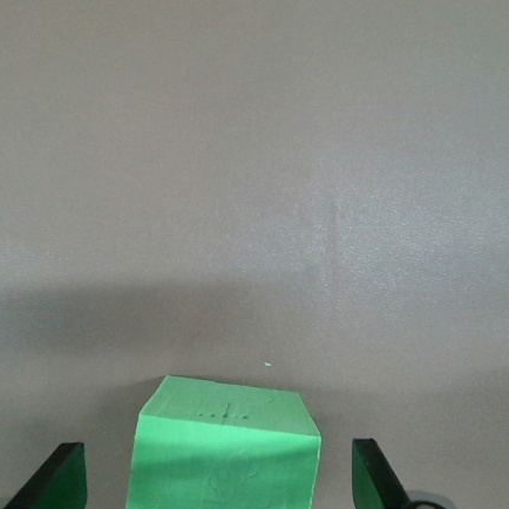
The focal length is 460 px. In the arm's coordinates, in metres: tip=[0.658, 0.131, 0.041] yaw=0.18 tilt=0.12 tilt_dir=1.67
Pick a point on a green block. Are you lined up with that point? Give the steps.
Green block: at (226, 454)
Where the gripper would land: (219, 448)
Error right in the picture ≈ 0.004 m
Error up in the picture ≈ 0.004 m
Picture right, in the arm's axes = (cos(yaw), sin(yaw)) = (cos(0.18), sin(0.18)) = (0.984, 0.179)
Picture up, in the arm's axes = (-sin(yaw), cos(yaw)) = (-0.179, 0.984)
Move = error right × picture right + error up × picture up = 0.004 × (0.984, 0.179) + 0.004 × (-0.179, 0.984) = (0.003, 0.005) m
New position = tip + move = (0.658, 0.131) + (0.003, 0.005) = (0.661, 0.136) m
Length of the move = √(0.003² + 0.005²) = 0.006 m
Lined up (within 0.02 m)? 0.006 < 0.02, so yes
